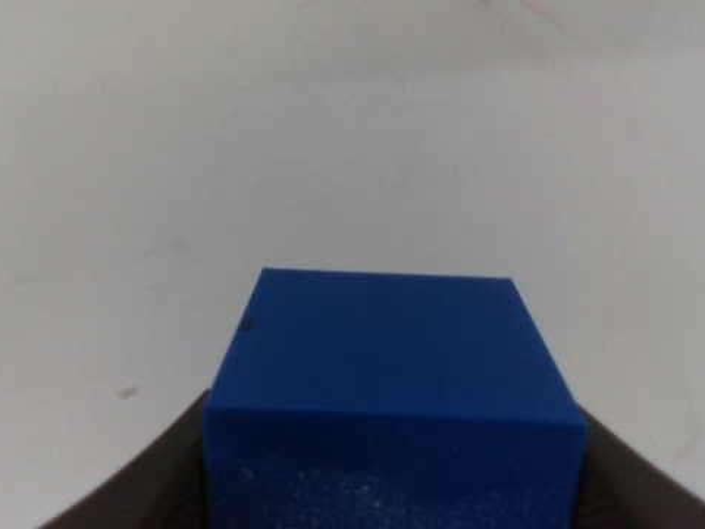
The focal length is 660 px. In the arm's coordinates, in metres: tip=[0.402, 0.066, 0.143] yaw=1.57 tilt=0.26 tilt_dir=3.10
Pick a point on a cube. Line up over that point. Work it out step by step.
Cube: pixel (391, 396)
Where the gripper would land: (374, 447)
Offset right in the picture ≈ 0.001 m
Offset up in the picture ≈ 0.015 m
Picture right, in the arm's axes = (cos(yaw), sin(yaw)) = (cos(1.57), sin(1.57)) = (0.001, 1.000)
Picture up, in the arm's axes = (-sin(yaw), cos(yaw)) = (-1.000, 0.001)
Move = offset right * picture right + offset up * picture up = 0.001 * (0.001, 1.000) + 0.015 * (-1.000, 0.001) = (-0.015, 0.001) m
Target = tip + move = (0.402, 0.066) + (-0.015, 0.001) = (0.387, 0.067) m
Length of the move = sqrt((-0.015)^2 + 0.001^2) = 0.015 m
Already lined up (within 0.02 m)? 0.015 < 0.02, so yes
